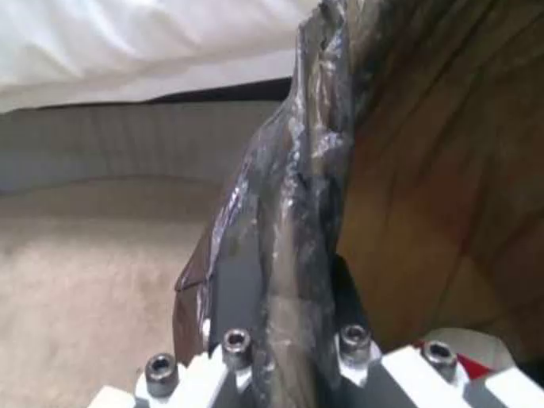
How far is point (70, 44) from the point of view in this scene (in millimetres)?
562

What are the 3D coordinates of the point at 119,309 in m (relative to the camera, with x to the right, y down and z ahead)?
(-0.264, 0.137, 0.650)

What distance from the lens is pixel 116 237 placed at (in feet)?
2.499

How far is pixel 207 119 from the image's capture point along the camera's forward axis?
0.759 metres

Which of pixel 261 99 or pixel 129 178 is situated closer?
pixel 261 99

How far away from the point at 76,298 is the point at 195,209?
25.7 cm

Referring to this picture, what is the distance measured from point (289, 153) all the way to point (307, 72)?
2.4 centimetres

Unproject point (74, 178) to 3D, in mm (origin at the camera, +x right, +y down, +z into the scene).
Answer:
(-466, -45, 887)

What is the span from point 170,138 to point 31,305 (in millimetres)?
360

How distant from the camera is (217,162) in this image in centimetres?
80.3

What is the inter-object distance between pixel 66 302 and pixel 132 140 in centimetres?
29.3

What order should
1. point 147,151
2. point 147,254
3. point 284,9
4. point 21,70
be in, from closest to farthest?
point 284,9
point 21,70
point 147,254
point 147,151

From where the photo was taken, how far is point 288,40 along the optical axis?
52.7 centimetres

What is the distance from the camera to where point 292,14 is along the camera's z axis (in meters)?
0.512

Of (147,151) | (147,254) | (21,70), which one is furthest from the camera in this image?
(147,151)

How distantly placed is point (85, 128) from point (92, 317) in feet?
1.088

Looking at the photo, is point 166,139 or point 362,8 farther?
point 166,139

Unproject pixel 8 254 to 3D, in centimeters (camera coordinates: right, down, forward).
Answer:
(-54.9, 7.8, 76.3)

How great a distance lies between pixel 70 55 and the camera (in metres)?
0.571

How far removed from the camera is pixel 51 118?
0.802 metres

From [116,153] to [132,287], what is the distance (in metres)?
0.279

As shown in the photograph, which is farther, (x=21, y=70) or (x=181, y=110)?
(x=181, y=110)

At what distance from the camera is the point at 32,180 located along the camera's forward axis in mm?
885
